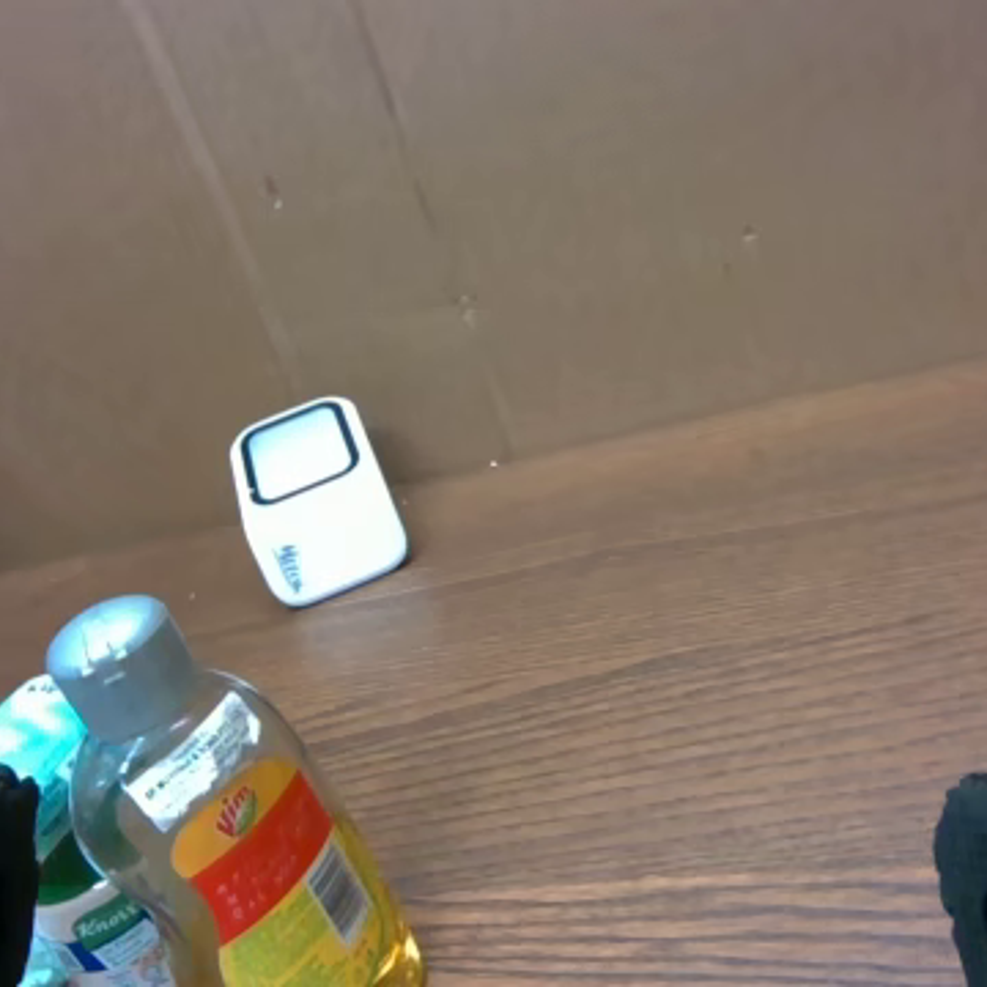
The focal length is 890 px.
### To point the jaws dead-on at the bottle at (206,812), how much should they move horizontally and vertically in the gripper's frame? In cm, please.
7.8 left; 9.7 down

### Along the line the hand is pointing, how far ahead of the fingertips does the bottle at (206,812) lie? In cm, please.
9.8

